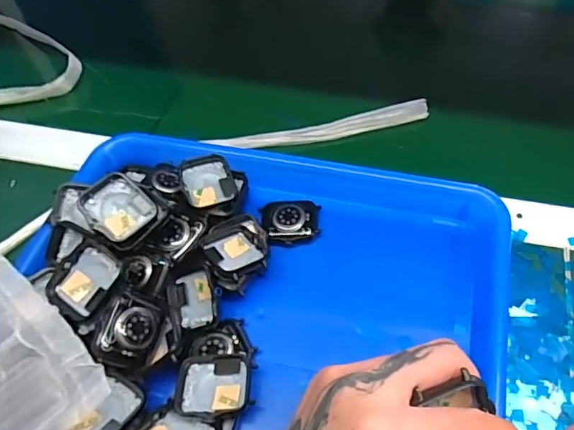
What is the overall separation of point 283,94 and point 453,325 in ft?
6.354

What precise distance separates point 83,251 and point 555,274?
329mm

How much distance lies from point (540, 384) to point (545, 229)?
4.97 inches

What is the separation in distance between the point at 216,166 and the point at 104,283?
0.121 meters

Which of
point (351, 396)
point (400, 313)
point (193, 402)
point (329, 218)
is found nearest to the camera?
point (351, 396)

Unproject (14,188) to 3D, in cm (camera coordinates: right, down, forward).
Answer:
(-23.2, -2.2, 47.0)

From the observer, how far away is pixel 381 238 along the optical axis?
371mm

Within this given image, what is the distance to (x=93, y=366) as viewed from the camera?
0.291 meters

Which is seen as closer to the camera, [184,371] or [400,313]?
[184,371]

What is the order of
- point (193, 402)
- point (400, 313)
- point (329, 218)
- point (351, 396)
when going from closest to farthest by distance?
point (351, 396) → point (193, 402) → point (400, 313) → point (329, 218)

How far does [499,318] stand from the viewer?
291 millimetres

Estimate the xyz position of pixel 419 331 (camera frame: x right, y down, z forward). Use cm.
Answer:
(9.5, 8.4, 32.6)

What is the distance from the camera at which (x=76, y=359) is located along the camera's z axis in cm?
28.8

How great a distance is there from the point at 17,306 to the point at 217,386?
0.119 meters

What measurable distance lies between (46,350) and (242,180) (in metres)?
0.171

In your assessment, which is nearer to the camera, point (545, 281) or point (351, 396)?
point (351, 396)

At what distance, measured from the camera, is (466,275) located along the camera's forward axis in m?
0.335

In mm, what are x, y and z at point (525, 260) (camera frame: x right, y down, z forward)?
(185, 36, 340)

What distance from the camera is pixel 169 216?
35.7cm

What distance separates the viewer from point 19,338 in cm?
29.6

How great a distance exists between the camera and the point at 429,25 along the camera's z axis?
1204 millimetres

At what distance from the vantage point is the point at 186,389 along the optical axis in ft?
1.002

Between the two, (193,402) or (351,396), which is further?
(193,402)
